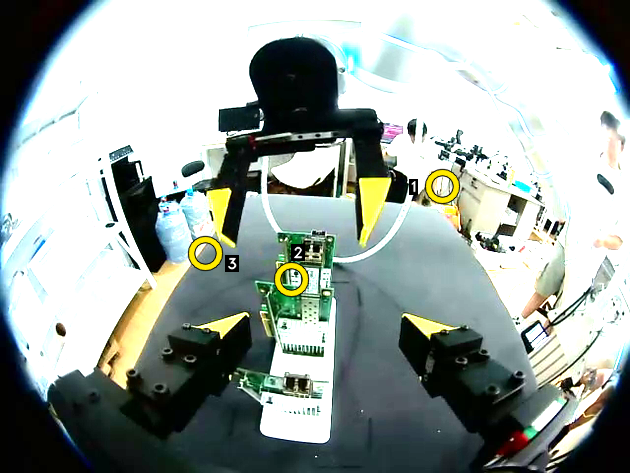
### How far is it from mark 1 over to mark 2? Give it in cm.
Approx. 250.3 cm

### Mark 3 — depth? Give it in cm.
Approx. 40.8 cm

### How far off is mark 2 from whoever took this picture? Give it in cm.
Approx. 25.1 cm

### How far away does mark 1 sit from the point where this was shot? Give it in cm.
Approx. 215.5 cm

